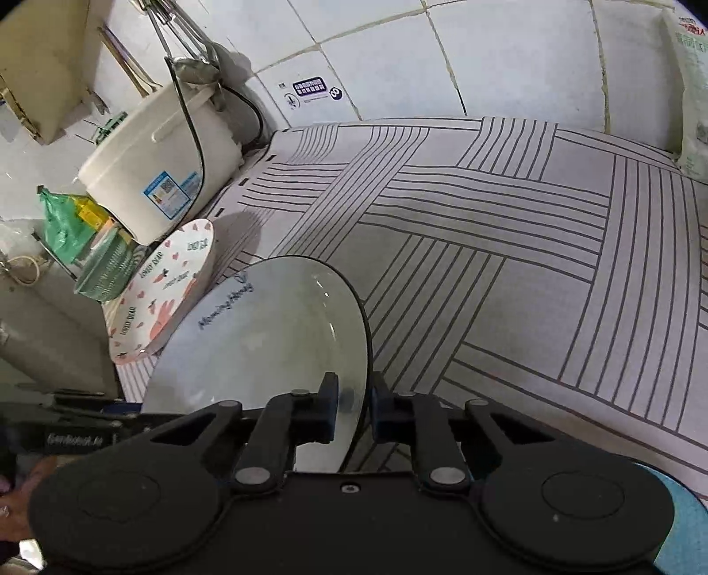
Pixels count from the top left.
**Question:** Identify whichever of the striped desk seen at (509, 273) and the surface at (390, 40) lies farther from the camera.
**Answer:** The surface at (390, 40)

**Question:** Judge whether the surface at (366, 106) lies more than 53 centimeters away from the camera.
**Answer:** No

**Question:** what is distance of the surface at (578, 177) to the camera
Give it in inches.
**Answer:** About 7.0 inches

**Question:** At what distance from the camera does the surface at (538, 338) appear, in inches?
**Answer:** About 5.5 inches

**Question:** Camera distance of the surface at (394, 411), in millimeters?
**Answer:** About 96 millimeters

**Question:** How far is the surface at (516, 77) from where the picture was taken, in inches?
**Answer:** About 8.4 inches

